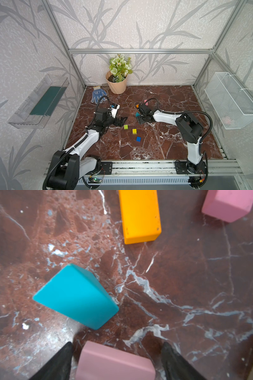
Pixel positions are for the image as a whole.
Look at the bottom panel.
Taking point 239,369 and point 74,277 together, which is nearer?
point 74,277

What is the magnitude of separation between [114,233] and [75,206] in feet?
0.14

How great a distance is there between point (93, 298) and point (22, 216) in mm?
102

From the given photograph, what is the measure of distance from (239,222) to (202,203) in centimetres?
3.7

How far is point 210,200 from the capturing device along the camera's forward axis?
9.7 cm

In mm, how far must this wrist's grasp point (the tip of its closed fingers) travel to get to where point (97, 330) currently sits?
20

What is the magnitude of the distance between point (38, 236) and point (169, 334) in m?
0.15

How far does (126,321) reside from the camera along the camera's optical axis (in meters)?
0.10

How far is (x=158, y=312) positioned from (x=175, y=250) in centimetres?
5.5

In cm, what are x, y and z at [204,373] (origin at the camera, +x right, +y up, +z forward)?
(7.0, -7.4, 10.4)

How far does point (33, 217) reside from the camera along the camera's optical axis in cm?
9.3

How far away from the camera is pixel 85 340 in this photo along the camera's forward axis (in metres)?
0.10

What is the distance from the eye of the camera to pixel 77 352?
0.10m

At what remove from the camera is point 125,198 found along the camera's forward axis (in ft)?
0.28

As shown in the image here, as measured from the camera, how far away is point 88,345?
3.47 inches

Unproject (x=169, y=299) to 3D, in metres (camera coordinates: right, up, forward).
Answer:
(0.038, -0.012, 0.102)

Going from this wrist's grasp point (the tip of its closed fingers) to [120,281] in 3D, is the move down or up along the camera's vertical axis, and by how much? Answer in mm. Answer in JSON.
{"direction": "up", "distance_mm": 54}

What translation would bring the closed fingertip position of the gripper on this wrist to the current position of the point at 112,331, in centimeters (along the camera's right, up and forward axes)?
(-0.2, 1.1, 0.4)

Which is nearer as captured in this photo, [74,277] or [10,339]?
[74,277]

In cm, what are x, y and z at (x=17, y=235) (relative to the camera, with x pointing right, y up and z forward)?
(-10.2, 4.3, 9.1)

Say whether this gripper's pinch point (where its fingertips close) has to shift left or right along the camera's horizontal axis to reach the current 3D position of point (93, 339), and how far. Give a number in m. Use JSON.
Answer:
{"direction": "left", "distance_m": 0.020}

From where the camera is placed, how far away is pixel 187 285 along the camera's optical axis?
0.340 feet

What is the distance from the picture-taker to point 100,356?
8.4 cm

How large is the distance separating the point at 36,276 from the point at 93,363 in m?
0.09
